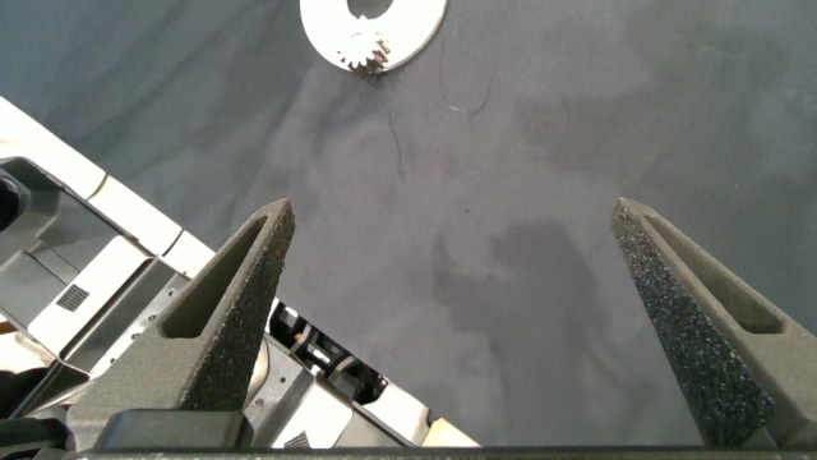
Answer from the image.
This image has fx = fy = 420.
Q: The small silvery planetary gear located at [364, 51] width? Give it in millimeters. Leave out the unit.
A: 39
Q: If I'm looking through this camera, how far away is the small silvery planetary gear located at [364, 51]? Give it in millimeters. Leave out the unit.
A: 353
